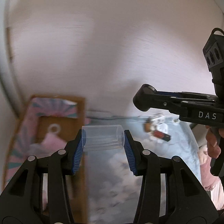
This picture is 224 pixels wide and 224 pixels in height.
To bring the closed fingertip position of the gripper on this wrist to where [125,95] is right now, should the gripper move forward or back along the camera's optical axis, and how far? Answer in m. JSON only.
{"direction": "forward", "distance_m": 0.161}

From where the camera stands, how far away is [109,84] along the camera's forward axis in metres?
0.258

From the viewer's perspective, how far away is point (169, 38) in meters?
0.188

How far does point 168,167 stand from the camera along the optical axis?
0.065m

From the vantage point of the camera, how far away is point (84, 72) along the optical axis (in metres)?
0.228

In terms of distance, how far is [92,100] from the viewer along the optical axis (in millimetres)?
294

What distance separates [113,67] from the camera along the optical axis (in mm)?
224

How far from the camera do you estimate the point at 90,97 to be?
0.933ft

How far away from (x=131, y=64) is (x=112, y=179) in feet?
1.014

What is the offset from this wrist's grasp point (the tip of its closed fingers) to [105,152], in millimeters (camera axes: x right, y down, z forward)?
(-9, 90, 179)

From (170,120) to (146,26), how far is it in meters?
0.406

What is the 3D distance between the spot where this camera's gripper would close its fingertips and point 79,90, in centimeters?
17.7

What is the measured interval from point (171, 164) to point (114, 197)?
25.5 centimetres

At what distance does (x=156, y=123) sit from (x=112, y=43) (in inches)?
13.08

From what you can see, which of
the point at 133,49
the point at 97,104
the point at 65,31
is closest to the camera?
the point at 65,31

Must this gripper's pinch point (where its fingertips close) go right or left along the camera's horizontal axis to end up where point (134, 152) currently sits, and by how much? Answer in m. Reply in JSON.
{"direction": "right", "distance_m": 0.028}

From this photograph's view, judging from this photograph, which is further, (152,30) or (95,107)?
(95,107)

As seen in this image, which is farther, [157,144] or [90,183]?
[157,144]

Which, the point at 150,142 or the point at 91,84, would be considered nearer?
the point at 91,84

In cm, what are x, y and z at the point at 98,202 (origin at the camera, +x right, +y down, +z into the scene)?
(-3.0, 24.3, 20.6)

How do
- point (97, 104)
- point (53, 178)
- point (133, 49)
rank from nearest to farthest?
point (53, 178), point (133, 49), point (97, 104)

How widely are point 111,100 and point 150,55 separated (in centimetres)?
16.3

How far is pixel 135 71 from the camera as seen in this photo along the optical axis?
0.243 meters

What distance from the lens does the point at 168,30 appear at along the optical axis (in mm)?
172

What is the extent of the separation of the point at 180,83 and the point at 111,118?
0.274 m

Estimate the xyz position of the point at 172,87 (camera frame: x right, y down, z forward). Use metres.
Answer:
(0.202, -0.080, 0.306)

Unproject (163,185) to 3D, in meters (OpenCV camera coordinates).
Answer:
(0.184, 0.250, 0.267)
